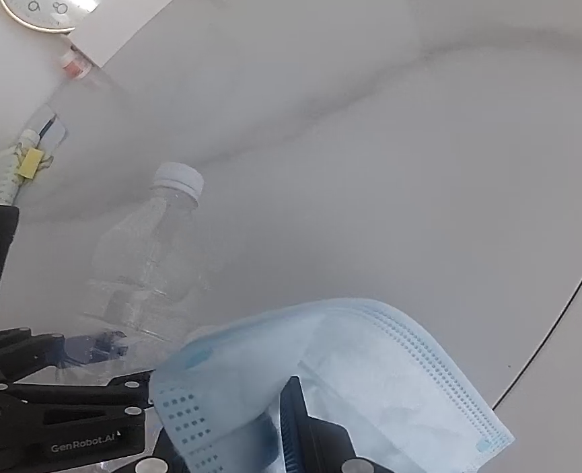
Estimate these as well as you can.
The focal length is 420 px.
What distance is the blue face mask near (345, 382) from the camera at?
135 mm.

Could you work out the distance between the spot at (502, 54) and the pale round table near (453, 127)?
98 mm.

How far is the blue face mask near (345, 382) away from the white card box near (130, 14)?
681 mm.

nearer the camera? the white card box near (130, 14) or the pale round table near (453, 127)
The pale round table.

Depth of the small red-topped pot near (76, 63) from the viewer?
611 mm.

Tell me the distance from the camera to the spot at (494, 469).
185 mm.

